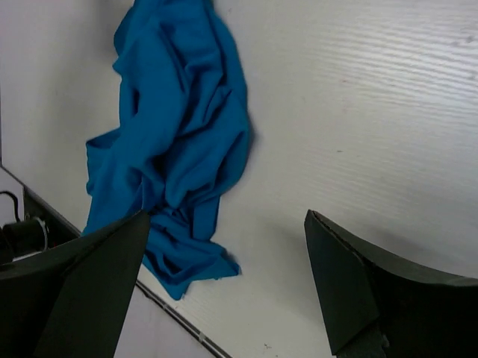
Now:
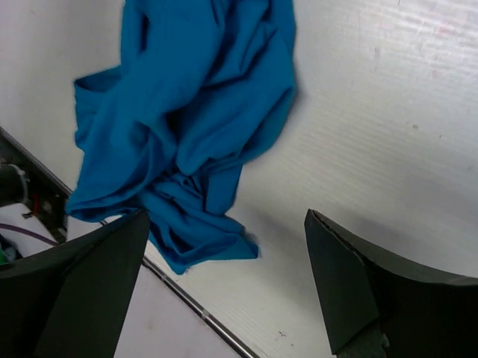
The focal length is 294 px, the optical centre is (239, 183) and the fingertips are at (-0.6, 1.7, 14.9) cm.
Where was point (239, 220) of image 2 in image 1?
[221, 243]
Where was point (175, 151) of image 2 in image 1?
[163, 188]
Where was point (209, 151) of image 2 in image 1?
[187, 184]
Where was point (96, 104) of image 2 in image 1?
[102, 158]
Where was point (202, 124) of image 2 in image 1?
[181, 164]
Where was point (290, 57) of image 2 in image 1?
[243, 109]
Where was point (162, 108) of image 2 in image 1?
[147, 153]
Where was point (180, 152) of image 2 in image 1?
[167, 189]
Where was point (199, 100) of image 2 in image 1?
[177, 147]
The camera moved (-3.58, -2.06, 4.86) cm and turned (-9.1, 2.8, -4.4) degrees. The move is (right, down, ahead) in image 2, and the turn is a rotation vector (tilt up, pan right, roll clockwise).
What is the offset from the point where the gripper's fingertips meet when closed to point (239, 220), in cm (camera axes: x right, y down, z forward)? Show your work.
In image 1: (221, 243)
Lens distortion: small
Without the rotation = (221, 243) rotated by (9.1, -2.8, 4.4) degrees = (204, 194)
Disparity in x = 204 − 239 = -35 px
Pixels from centre = 204 − 239 = -35 px
Depth = (focal length × move right − pixels from centre × move ahead) / disparity = (294 × (-3.58) − (-35) × 4.86) / (-35) = (-1052.52 − (-170.1)) / (-35) = -882.42 / (-35) = 25.2 cm
Right of the camera = (x − centre x) × depth / focal length = (239 − 239) × 25.2 / 294 = 0.0 cm
Down from the camera = (y − centre y) × depth / focal length = (220 − 183) × 25.2 / 294 = 3.2 cm
From the fingertips = (right, down, depth) − fingertips = (0.0, 3.2, 25.2) − (-0.6, 1.7, 14.9) = (0.6, 1.5, 10.3) cm
Between the fingers? no
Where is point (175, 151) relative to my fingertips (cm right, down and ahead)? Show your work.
In image 1: (163, 188)
Lens distortion: small
Without the rotation = (163, 188) rotated by (9.1, -2.8, 4.4) degrees = (148, 134)
Disparity in x = 148 − 175 = -27 px
Pixels from centre = 148 − 239 = -91 px
Depth = (focal length × move right − pixels from centre × move ahead) / disparity = (294 × (-3.58) − (-91) × 4.86) / (-27) = (-1052.52 − (-442.26)) / (-27) = -610.26 / (-27) = 22.6 cm
Right of the camera = (x − centre x) × depth / focal length = (175 − 239) × 22.6 / 294 = -4.9 cm
Down from the camera = (y − centre y) × depth / focal length = (151 − 183) × 22.6 / 294 = -2.5 cm
From the fingertips = (right, down, depth) − fingertips = (-4.9, -2.5, 22.6) − (-0.6, 1.7, 14.9) = (-4.3, -4.2, 7.7) cm
Between the fingers? no
